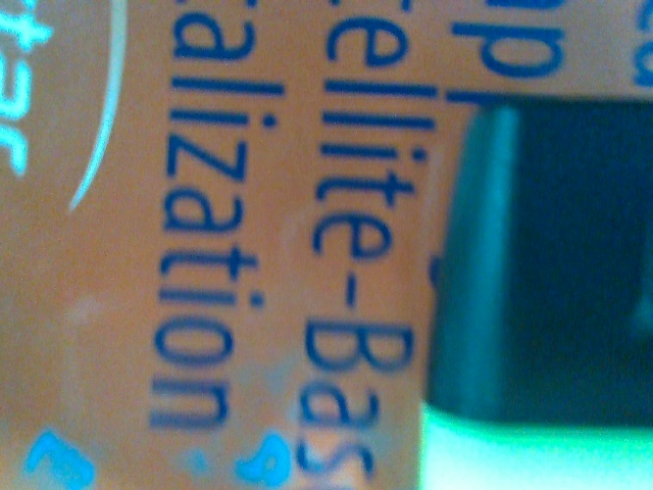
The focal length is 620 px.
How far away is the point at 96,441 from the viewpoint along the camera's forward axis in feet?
0.242

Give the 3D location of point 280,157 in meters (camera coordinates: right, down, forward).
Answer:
(-0.006, -0.010, 0.072)

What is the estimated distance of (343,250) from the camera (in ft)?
0.237

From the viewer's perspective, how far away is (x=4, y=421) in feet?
0.243

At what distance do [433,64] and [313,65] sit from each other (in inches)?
0.54

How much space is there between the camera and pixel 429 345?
7.2cm

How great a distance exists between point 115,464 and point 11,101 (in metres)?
0.044

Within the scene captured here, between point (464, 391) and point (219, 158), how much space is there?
3.7 cm

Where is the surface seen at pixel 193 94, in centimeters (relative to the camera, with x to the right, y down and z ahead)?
(-1.5, -1.7, 7.2)

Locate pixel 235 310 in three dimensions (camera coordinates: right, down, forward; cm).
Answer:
(-1.1, 0.8, 7.3)

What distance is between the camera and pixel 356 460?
73mm

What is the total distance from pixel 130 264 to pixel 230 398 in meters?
0.020

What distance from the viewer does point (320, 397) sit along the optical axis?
7.3 centimetres

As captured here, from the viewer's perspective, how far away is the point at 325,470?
0.241ft

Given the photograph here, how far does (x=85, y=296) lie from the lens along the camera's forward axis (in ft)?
0.240

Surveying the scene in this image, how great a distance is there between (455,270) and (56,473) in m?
0.052

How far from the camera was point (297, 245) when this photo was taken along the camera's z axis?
0.237ft

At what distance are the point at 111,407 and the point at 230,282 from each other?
20 mm
